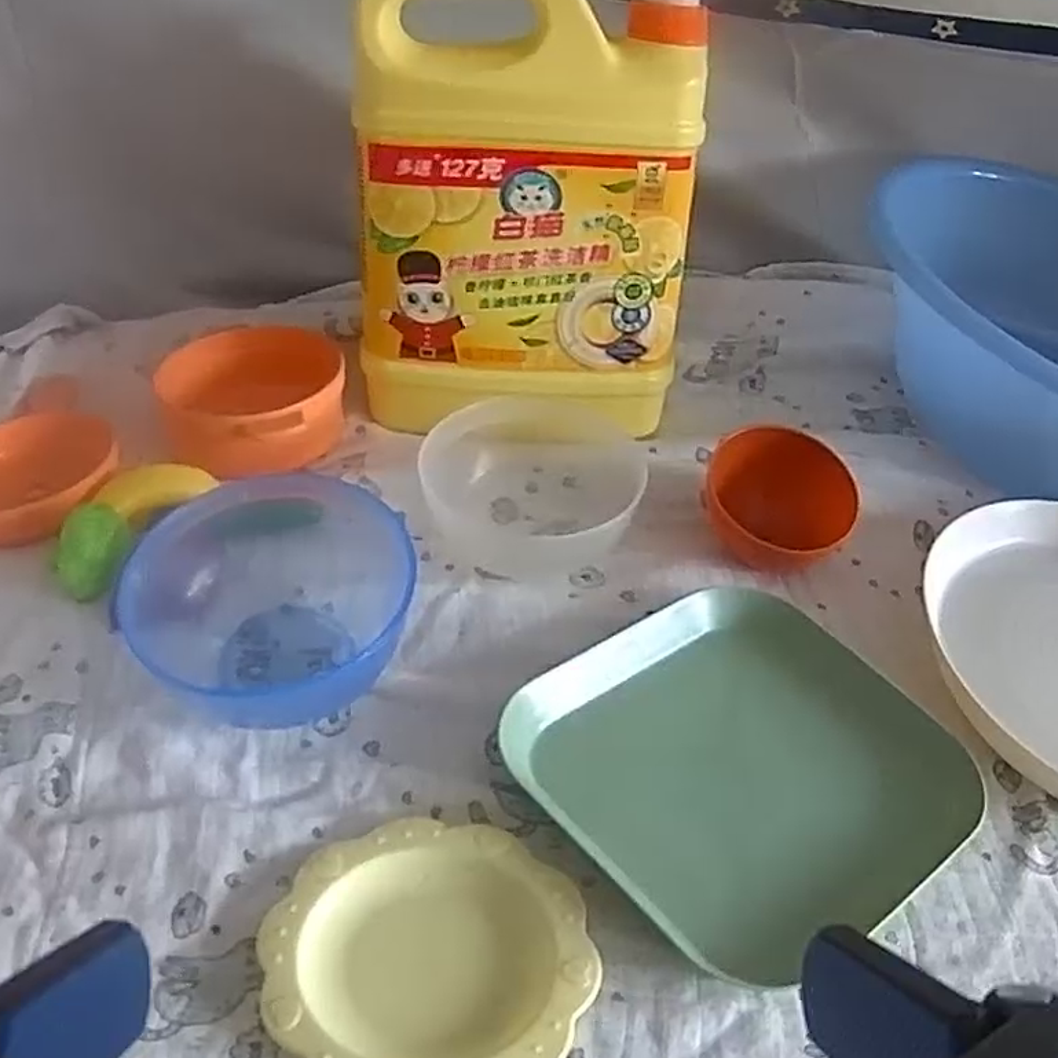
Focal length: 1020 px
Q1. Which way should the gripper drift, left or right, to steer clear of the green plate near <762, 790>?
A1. Left.

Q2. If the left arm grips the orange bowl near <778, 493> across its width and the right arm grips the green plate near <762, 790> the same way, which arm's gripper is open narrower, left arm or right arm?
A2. Left arm.

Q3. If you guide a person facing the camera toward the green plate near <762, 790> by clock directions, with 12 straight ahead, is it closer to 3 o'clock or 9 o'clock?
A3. 9 o'clock.

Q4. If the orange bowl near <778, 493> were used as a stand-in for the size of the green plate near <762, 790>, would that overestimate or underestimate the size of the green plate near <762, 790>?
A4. Underestimate.

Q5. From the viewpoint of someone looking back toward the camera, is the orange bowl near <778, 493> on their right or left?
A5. Left.

